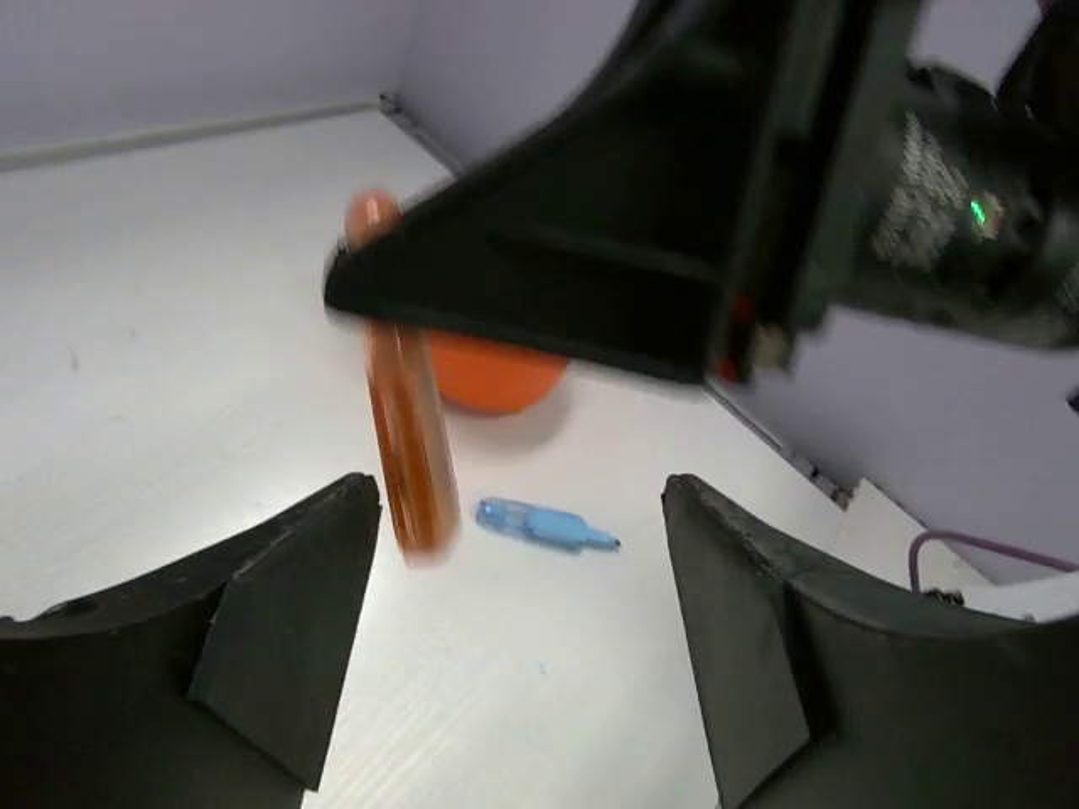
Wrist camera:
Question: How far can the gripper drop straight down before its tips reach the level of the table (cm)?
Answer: 28.5 cm

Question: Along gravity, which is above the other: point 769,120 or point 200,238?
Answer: point 769,120

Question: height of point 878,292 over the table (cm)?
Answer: 33.9 cm

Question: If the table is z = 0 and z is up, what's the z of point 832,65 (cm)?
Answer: 37.5 cm

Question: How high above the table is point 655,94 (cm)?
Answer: 35.6 cm

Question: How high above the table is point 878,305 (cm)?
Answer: 33.5 cm

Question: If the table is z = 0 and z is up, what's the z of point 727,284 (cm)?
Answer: 33.7 cm

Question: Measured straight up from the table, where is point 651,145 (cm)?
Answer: 34.8 cm

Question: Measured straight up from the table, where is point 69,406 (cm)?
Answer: 0.0 cm

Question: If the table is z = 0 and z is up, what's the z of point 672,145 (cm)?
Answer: 35.0 cm

